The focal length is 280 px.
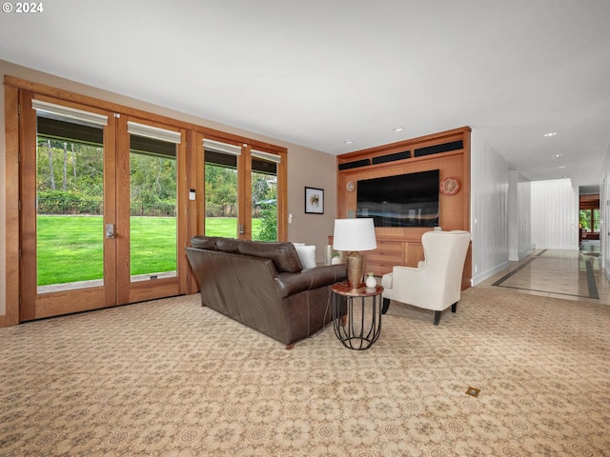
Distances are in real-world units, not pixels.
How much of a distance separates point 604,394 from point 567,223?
12.7m

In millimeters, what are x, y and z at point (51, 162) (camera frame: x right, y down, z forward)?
(-2922, -765, 3285)

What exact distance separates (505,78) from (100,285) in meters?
5.36

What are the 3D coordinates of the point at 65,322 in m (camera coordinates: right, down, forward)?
(-2.63, 1.03, 3.13)

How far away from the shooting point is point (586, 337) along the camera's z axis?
2705 mm

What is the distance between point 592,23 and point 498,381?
2857 mm

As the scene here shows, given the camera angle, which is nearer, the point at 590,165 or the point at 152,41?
the point at 152,41

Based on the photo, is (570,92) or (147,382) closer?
(147,382)

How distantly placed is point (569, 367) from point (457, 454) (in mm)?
1509

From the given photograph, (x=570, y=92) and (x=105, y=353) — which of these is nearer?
(x=105, y=353)

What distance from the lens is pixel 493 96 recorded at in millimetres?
3580

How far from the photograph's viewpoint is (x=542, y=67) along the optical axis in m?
2.90

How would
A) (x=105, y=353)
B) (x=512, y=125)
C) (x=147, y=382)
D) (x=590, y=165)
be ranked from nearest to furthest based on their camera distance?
(x=147, y=382) → (x=105, y=353) → (x=512, y=125) → (x=590, y=165)

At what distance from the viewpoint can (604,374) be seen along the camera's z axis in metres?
2.04

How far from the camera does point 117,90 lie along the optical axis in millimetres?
3600

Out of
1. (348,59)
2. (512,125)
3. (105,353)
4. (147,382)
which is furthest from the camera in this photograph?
(512,125)

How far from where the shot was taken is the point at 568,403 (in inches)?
67.6

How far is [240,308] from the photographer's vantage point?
2.94 meters

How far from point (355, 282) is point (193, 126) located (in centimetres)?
354

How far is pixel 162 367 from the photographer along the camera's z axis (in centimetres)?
217

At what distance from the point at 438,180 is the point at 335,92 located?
2.79 m

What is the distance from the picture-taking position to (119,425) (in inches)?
60.7

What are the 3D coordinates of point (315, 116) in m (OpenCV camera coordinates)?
(0.17, -1.73, 4.40)
